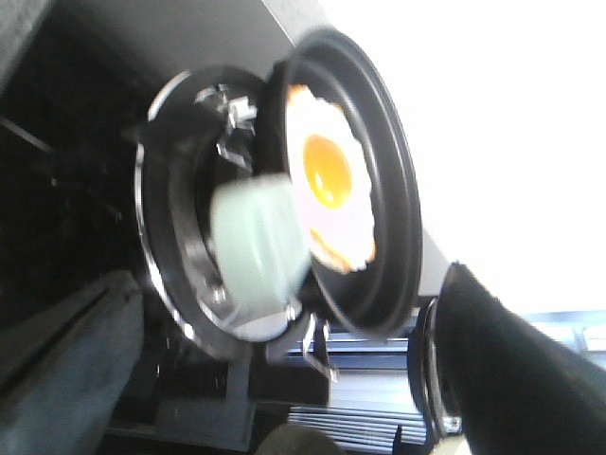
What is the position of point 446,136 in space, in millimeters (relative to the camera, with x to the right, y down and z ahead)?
(183, -93, 600)

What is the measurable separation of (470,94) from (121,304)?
1.707 feet

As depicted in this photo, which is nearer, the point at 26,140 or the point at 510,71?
the point at 26,140

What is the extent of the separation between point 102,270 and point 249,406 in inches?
4.87

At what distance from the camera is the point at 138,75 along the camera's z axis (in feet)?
0.77

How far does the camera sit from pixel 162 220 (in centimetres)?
22.0

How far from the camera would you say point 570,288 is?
1026 millimetres

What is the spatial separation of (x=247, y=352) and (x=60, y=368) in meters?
0.20

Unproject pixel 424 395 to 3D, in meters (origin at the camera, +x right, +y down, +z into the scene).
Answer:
(0.133, 0.205, 0.516)

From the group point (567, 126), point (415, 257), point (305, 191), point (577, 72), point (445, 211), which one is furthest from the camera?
point (445, 211)

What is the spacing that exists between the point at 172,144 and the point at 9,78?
6.5 cm

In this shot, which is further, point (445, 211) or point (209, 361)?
point (445, 211)

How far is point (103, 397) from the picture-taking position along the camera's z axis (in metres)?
0.09

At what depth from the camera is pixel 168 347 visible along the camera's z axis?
22.5cm

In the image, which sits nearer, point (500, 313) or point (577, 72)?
point (500, 313)

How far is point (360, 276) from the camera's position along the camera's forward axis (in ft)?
0.92

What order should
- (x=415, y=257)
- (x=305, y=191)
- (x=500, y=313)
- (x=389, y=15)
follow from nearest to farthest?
(x=500, y=313) < (x=305, y=191) < (x=415, y=257) < (x=389, y=15)

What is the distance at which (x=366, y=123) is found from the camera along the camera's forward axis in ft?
1.00

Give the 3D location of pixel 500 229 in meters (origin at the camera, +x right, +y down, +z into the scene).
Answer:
(0.339, 0.037, 0.809)

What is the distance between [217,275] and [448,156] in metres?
0.47

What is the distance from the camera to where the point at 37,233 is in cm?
18.0

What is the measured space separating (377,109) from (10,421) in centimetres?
27.1

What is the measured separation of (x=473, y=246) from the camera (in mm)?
877
